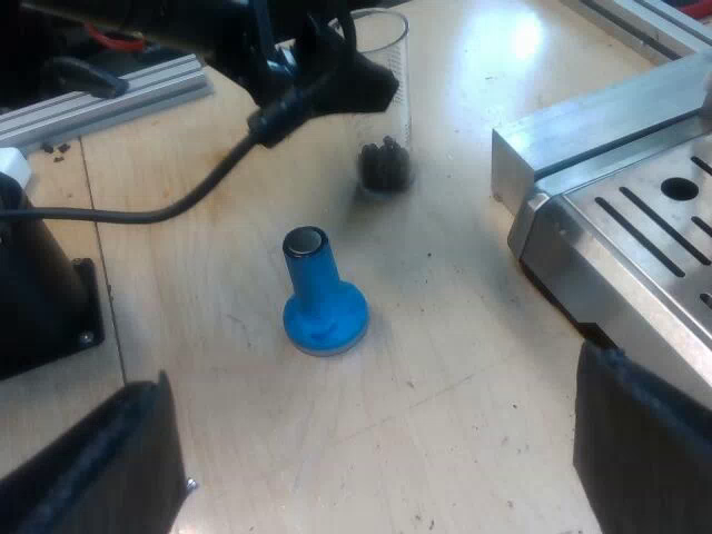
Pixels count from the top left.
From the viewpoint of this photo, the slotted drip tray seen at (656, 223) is 13.8 inches away.
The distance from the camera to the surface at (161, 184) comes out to 20.6 inches.
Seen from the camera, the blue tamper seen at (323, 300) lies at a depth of 14.8 inches.
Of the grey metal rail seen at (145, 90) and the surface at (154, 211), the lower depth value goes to the surface at (154, 211).
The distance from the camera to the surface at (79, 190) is 20.8 inches.
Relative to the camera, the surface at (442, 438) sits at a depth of 13.6 inches.
